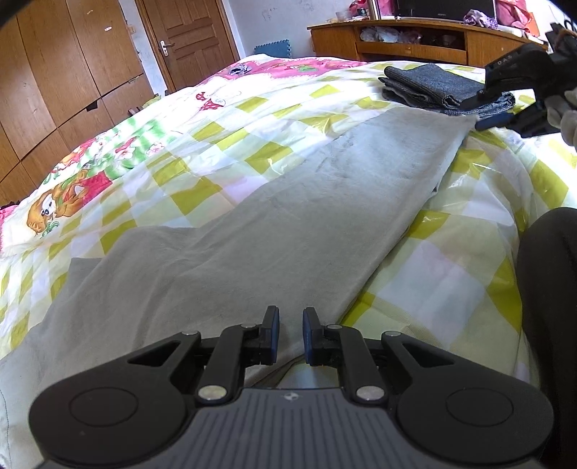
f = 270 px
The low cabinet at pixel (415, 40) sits 914 mm from the camera.
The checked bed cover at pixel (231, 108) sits 524 mm from the camera.
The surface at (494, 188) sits 192 mm from the camera.
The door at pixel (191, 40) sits 2034 mm from the camera.
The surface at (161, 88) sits 2151 mm from the camera.
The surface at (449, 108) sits 325 mm from the camera.
